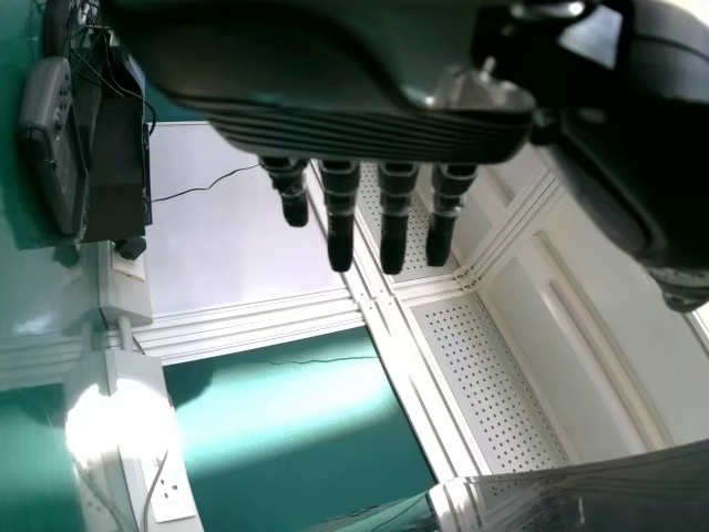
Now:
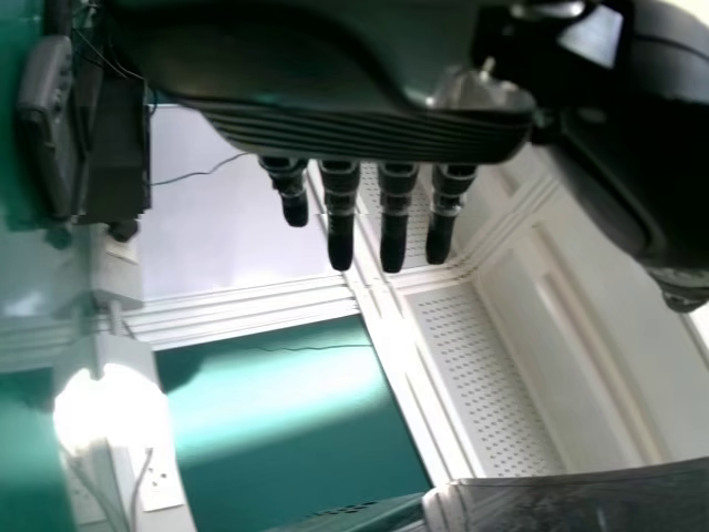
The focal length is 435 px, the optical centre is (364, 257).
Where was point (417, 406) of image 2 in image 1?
[424, 415]
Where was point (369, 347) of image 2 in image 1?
[376, 359]
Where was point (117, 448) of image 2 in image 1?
[129, 459]
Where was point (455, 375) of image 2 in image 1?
[464, 384]
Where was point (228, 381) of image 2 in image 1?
[237, 395]
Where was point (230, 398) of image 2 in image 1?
[239, 411]
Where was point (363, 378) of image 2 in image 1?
[371, 389]
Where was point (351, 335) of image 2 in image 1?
[358, 347]
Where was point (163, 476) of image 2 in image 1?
[174, 487]
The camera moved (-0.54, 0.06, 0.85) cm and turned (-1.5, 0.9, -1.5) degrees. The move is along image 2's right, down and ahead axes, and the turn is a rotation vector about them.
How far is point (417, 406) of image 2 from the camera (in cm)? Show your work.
In image 1: (424, 415)
Lens distortion: too large to triangulate
Depth ≈ 86.4 cm
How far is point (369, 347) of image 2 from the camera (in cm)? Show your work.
In image 1: (376, 359)
Lens distortion: small
Without the rotation = (376, 359) rotated by (1.5, -0.9, 1.5) degrees = (367, 347)
Disparity in x = 367 - 369 = -2 px, too small to triangulate
Depth ≈ 92.8 cm
